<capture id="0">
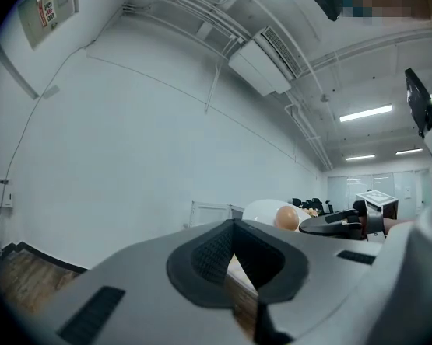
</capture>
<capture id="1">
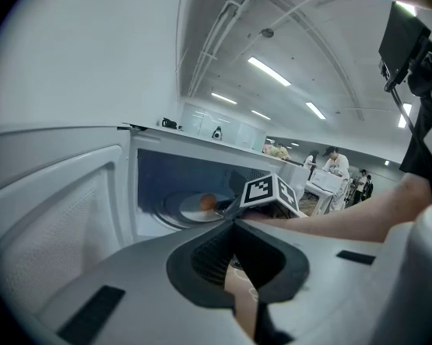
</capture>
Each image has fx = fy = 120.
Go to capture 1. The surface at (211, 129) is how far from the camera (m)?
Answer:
5.12
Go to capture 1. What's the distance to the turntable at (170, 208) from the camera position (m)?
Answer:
0.33
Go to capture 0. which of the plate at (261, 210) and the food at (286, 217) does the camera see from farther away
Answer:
plate
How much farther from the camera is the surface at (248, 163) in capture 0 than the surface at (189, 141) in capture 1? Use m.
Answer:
1.53
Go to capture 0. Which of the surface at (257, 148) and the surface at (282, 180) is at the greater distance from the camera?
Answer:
surface at (282, 180)
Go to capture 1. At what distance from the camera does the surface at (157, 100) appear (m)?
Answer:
1.40
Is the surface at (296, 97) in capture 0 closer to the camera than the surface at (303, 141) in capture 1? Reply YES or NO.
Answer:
YES.
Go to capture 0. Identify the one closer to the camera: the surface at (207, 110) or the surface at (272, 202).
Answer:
surface at (272, 202)
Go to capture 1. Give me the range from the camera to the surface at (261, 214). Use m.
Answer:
0.19
